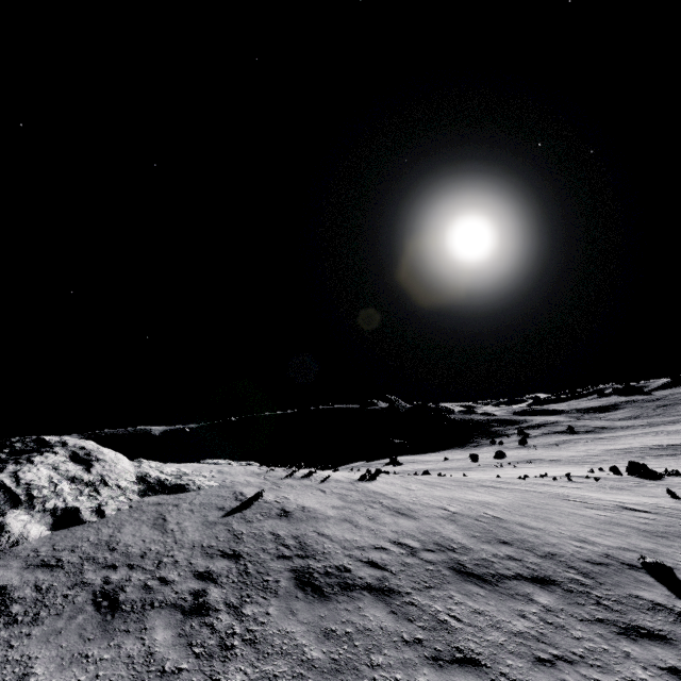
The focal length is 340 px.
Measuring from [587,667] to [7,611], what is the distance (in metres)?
10.8

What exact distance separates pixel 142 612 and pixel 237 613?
1874mm

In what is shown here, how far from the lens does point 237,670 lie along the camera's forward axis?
5535 mm

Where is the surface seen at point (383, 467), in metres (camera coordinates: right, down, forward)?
(6.98, 20.59, 55.12)

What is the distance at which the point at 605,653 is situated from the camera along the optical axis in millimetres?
6266

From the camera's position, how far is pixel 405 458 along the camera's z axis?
230 feet

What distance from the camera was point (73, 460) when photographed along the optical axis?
42.4ft

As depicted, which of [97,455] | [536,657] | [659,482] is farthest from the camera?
[659,482]

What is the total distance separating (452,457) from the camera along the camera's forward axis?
6694 centimetres

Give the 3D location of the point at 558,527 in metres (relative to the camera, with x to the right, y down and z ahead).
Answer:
(7.91, 6.79, 12.38)

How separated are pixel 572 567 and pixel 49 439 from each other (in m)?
18.7

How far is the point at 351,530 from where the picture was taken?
11.1 m

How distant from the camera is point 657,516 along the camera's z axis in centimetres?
1419

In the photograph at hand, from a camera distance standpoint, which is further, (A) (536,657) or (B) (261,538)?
(B) (261,538)

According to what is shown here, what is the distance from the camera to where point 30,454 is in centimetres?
1230

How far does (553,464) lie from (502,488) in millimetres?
29046

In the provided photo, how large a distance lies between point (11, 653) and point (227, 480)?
10.6 meters

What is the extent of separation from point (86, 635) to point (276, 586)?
353cm

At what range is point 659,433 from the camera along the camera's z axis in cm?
6041

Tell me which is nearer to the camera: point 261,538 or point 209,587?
point 209,587

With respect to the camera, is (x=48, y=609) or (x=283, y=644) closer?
(x=283, y=644)

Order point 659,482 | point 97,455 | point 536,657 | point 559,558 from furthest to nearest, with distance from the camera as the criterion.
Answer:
point 659,482, point 97,455, point 559,558, point 536,657

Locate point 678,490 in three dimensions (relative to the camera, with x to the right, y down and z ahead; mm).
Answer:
(19921, 8816, 20078)
